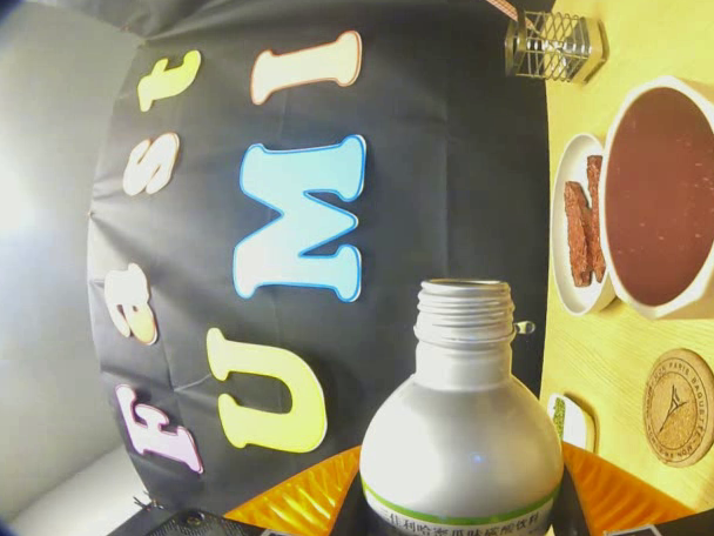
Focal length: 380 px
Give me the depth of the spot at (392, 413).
10.4 cm
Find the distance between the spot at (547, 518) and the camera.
8.4 cm
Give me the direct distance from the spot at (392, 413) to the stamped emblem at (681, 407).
19.6 cm
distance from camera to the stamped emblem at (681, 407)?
15.6 cm
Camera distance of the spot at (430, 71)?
66.2 cm
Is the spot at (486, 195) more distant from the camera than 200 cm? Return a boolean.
false
